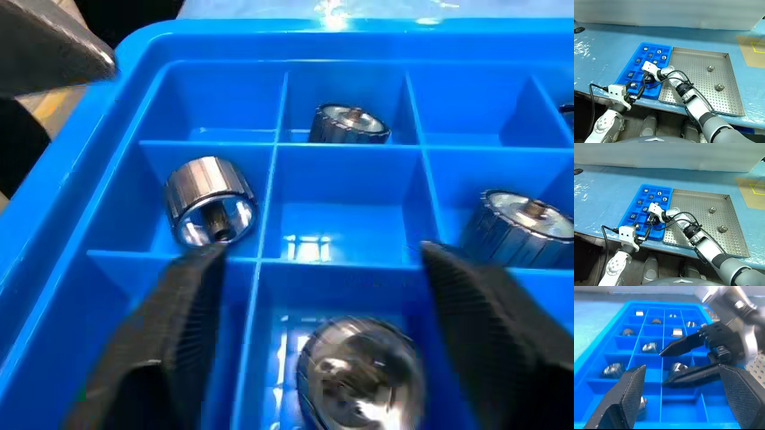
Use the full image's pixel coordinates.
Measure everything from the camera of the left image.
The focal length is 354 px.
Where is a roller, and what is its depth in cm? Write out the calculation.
Location: (359, 371)
Endpoints: (296, 372), (423, 372)
Size in the image = 423 − 296 = 127 px
True size ≈ 3.5 cm
Depth = focal length × true size ÷ size in the image = 354 × 3.5 ÷ 127 = 9.8 cm
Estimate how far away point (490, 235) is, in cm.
12.1
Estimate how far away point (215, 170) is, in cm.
13.1
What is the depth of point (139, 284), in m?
0.12
